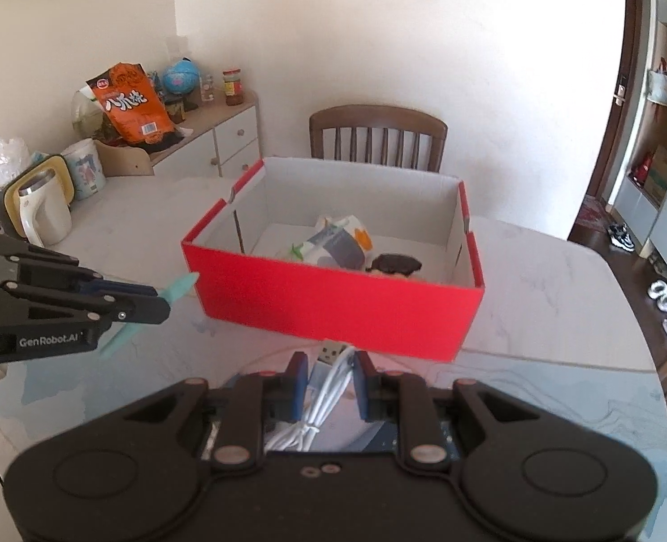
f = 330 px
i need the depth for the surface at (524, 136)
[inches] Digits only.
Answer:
38
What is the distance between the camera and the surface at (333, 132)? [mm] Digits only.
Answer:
1075
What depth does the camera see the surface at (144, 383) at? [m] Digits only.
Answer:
0.30
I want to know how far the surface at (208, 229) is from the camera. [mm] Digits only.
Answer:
341
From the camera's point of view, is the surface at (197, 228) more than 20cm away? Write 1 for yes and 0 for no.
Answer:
1
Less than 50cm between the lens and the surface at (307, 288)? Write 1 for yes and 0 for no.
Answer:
1
